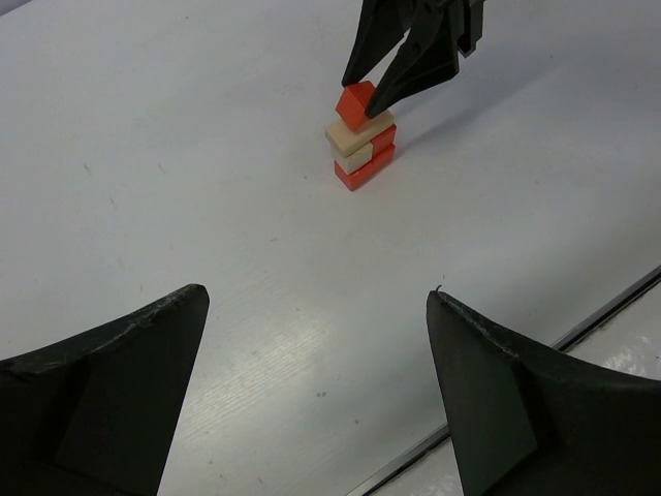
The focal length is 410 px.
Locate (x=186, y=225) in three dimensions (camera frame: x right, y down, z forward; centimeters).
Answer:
(-15.3, -2.8, 42.9)

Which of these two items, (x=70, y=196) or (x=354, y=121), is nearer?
(x=354, y=121)

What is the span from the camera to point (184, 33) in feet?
1.632

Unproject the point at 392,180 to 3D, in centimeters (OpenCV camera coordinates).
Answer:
(6.7, -7.6, 43.4)

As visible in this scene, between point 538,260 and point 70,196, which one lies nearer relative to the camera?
point 538,260

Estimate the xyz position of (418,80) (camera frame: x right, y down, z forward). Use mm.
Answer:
(70, -137, 321)

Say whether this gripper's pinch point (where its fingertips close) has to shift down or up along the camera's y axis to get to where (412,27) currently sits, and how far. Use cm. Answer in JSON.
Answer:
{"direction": "up", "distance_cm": 16.6}

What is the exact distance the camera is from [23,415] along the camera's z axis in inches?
2.48

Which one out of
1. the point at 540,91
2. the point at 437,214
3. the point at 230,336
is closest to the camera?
the point at 230,336

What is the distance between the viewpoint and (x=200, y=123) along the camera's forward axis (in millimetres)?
462

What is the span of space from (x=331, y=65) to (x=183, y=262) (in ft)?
0.927

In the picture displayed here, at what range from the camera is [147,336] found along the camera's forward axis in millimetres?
104

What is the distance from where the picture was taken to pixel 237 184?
1.443ft

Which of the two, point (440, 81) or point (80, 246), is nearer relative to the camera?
point (440, 81)

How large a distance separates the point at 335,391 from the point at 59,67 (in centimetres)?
50.3

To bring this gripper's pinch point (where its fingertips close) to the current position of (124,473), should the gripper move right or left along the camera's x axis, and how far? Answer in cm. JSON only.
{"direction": "left", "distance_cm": 4.2}

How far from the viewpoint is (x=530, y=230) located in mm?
414

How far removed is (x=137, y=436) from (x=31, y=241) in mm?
434

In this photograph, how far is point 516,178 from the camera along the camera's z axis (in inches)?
16.93

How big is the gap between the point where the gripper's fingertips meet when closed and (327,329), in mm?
253

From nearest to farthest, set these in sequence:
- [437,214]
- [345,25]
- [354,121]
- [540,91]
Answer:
[354,121]
[437,214]
[540,91]
[345,25]

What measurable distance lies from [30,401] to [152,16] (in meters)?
0.576

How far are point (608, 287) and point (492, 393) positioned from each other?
38.9 cm

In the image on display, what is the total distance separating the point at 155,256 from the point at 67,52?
30.1 centimetres

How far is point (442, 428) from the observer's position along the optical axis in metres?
0.368

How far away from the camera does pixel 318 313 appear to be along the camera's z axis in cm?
40.0

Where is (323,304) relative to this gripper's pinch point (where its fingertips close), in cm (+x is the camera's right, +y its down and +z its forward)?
(-0.1, 3.5, 25.3)
